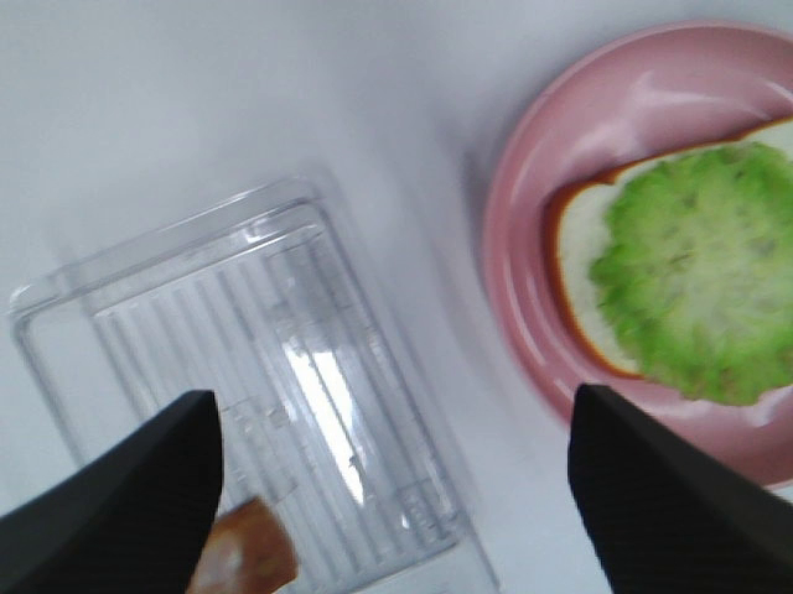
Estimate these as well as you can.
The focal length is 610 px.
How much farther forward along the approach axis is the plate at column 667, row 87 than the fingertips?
20.0 centimetres
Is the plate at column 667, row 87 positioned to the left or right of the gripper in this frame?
right
